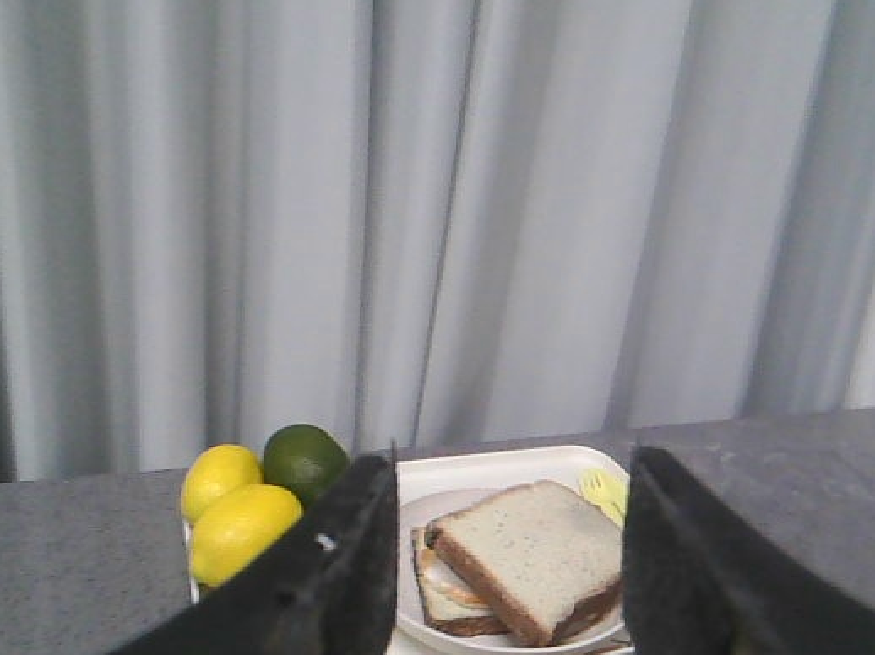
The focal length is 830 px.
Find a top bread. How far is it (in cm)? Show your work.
Position in the image: (534, 549)
Edges: (486, 498), (600, 617)
Span in pixels = √((600 − 486)² + (617 − 498)²) = 165 px
Real span ≈ 10.8 cm
Depth = focal length × real span / span in pixels = 830 × 10.8 / 165 = 54.3 cm
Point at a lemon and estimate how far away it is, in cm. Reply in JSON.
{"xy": [227, 466], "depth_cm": 58.8}
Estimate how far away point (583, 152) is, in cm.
80.2
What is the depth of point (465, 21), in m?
0.678
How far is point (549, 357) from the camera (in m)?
0.867
